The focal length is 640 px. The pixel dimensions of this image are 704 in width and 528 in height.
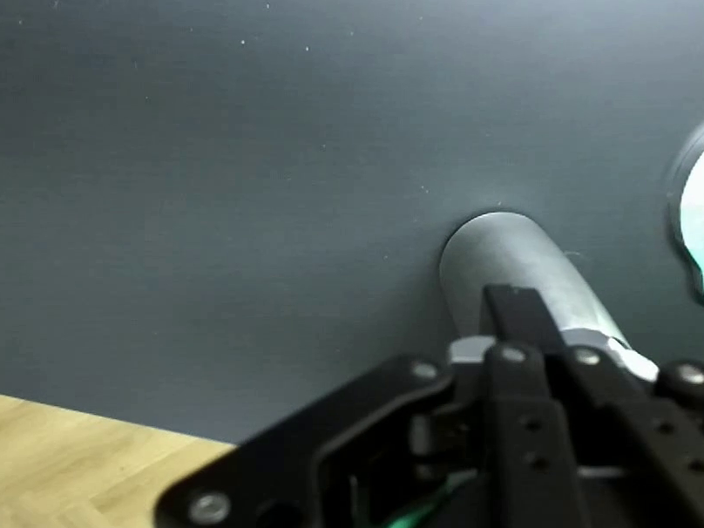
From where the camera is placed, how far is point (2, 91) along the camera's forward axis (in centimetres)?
47.4

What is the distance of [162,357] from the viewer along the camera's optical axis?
54.9 cm

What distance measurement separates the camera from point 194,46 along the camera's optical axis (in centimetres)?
46.2

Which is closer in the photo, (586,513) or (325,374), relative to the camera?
(586,513)

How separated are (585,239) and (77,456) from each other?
134.2 centimetres

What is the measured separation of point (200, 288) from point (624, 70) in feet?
1.216

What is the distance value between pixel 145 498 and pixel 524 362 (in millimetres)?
1588

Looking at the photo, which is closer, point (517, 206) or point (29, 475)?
point (517, 206)

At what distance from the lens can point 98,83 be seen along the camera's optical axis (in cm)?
47.2

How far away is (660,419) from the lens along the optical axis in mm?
96

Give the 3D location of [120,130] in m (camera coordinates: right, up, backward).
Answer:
(-0.169, 0.099, -0.483)

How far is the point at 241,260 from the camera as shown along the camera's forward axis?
0.519 meters

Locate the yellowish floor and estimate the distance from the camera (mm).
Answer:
(29, 483), 1513 mm

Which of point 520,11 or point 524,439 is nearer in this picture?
point 524,439

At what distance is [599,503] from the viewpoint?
0.288 ft

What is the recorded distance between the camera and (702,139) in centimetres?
48.0

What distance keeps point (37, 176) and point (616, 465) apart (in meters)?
0.493

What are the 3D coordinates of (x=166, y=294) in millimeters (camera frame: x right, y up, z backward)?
(-148, -25, -529)
